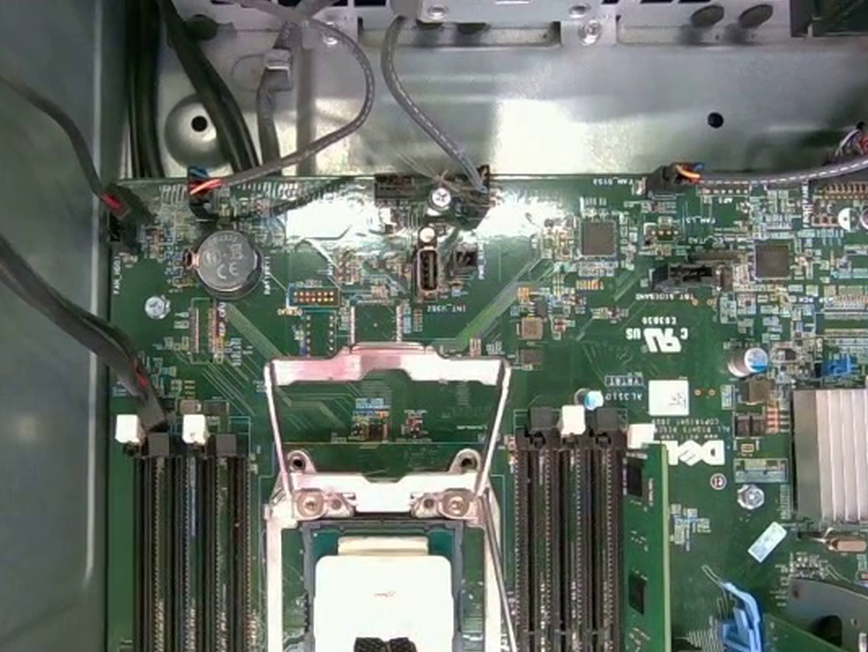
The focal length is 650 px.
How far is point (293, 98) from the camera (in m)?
0.230
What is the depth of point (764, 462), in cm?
20.8
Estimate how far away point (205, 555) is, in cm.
20.6
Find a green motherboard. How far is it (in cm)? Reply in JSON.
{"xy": [657, 321], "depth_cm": 21.0}
